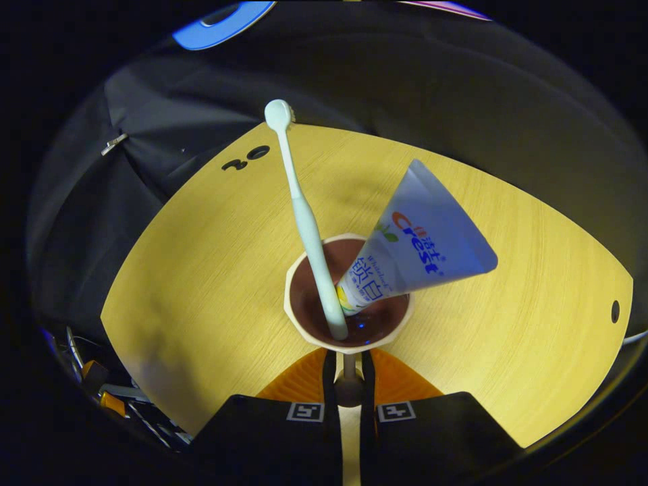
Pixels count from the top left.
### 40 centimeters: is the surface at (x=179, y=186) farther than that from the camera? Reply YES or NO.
YES

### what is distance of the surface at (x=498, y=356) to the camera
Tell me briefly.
Looks like 15.5 centimeters.

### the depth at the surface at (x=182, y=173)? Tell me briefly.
The depth is 67.6 centimeters.

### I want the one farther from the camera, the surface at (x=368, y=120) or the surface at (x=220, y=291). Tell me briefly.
the surface at (x=368, y=120)

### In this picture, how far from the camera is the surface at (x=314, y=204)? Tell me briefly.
Around 33.4 centimeters.

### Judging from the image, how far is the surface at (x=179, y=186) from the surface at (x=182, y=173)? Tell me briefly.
6.1 centimeters or so.

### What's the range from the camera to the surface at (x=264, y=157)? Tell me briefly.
Roughly 44.5 centimeters.

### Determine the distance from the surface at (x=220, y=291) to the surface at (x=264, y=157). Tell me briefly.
Looks like 33.6 centimeters.

